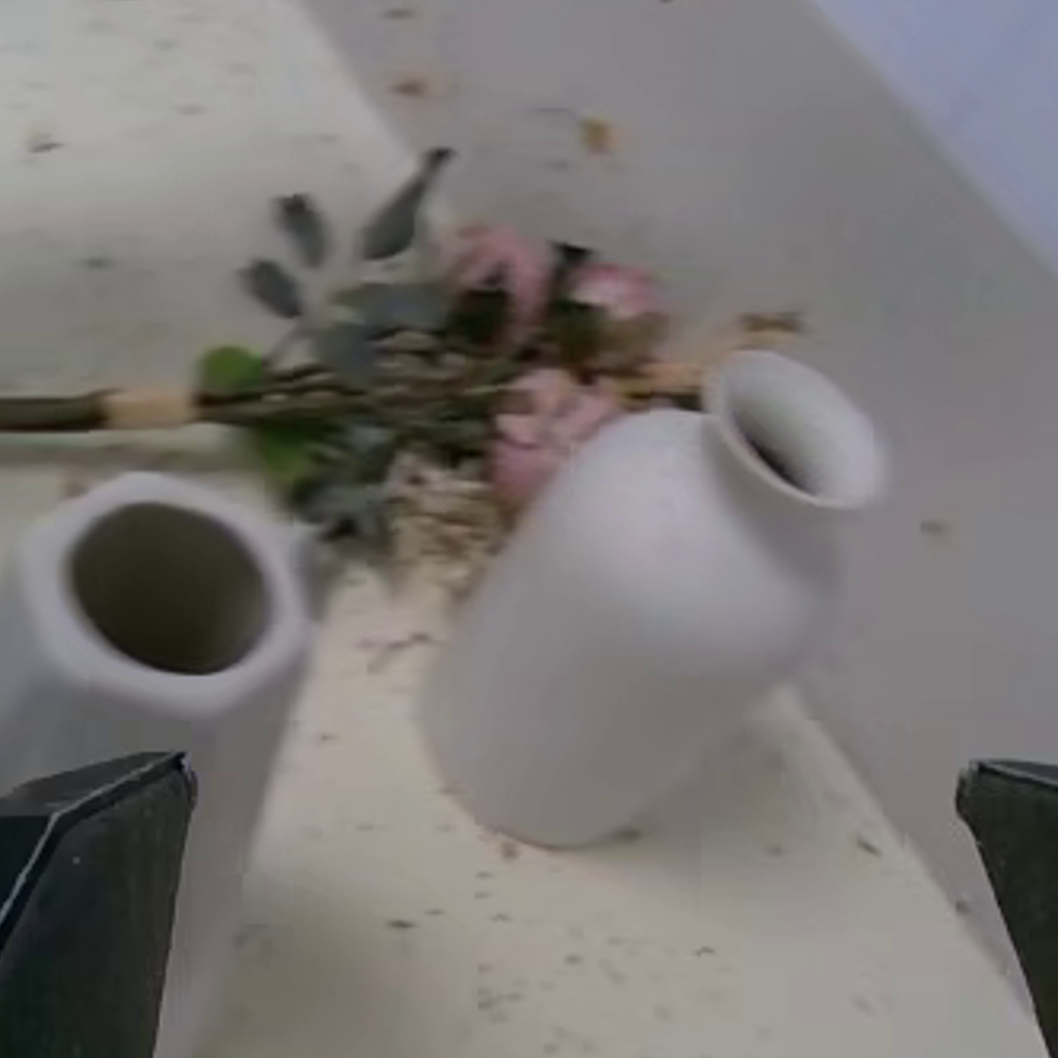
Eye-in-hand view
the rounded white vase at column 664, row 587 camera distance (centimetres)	27.9
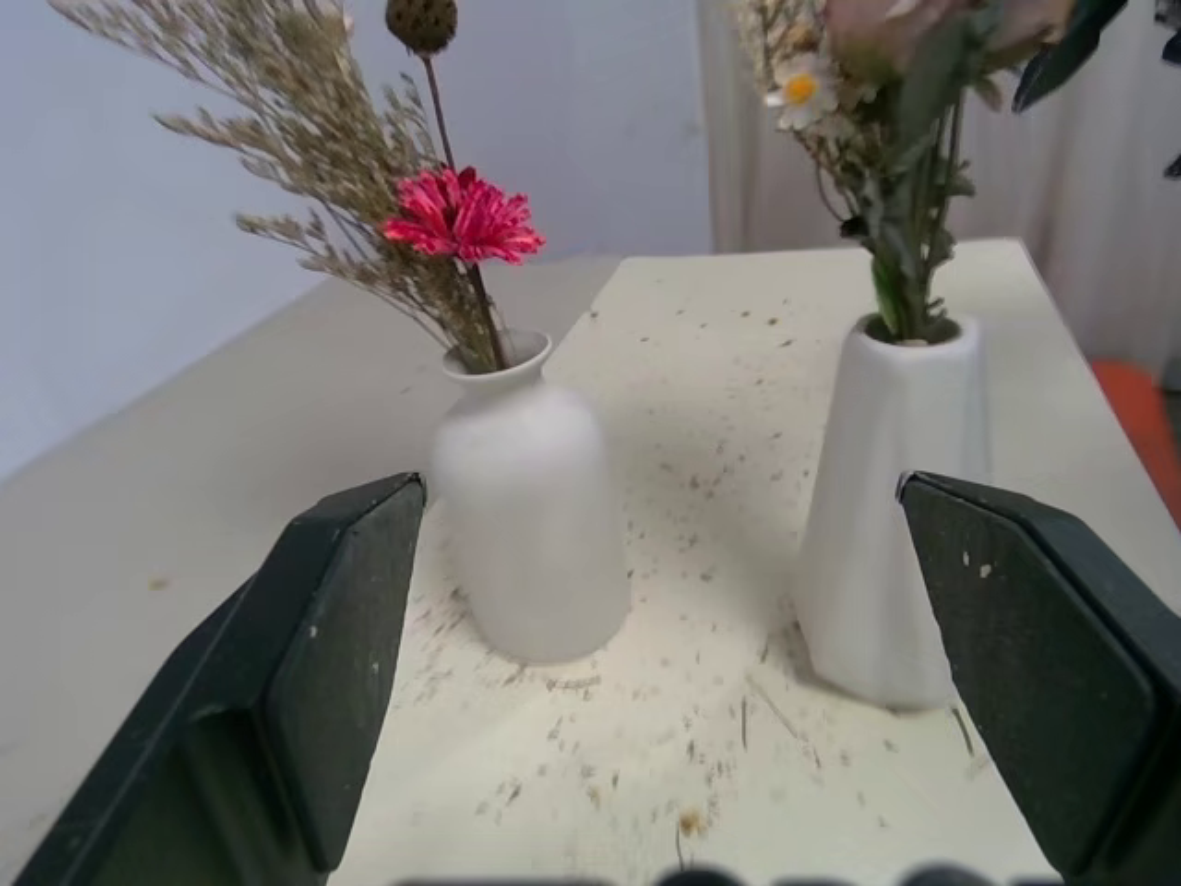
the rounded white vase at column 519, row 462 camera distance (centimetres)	28.2
